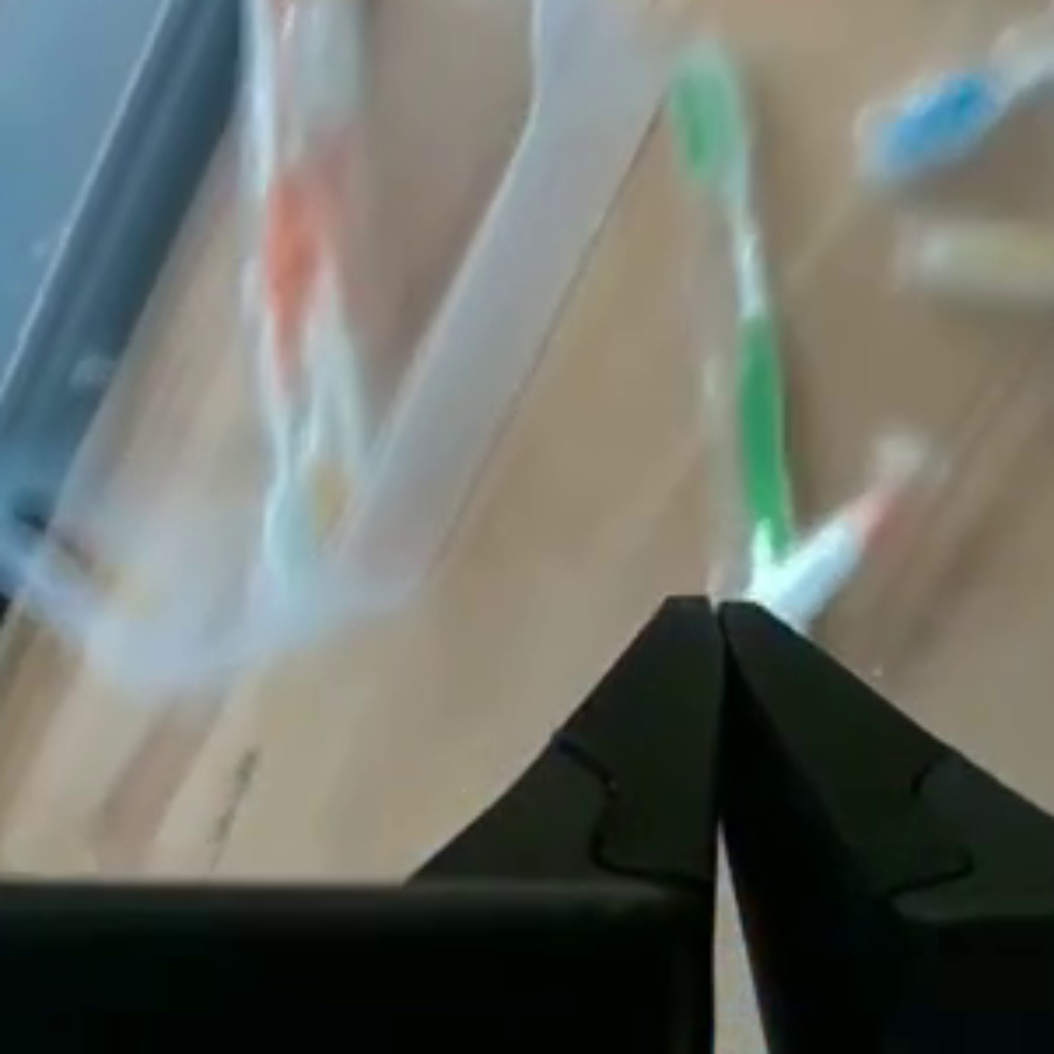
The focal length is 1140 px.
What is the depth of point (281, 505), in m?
0.301
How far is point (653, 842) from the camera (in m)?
0.063
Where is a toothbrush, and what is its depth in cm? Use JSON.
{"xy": [709, 92], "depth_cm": 28.0}
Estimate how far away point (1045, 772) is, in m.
0.251
